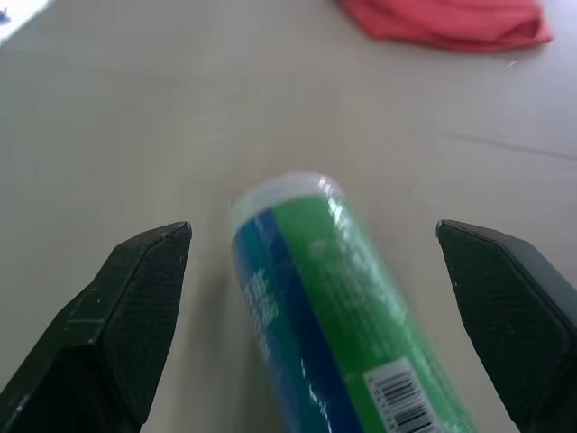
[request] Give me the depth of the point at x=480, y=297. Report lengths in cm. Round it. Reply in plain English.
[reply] Seen from the camera, the point at x=480, y=297 lies at a depth of 8 centimetres.
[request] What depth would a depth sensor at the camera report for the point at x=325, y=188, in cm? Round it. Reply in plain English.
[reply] From the lens, the point at x=325, y=188 is about 14 centimetres away.
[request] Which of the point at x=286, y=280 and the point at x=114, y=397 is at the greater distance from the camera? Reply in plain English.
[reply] Of the point at x=286, y=280 and the point at x=114, y=397, the more distant from the viewpoint is the point at x=286, y=280.
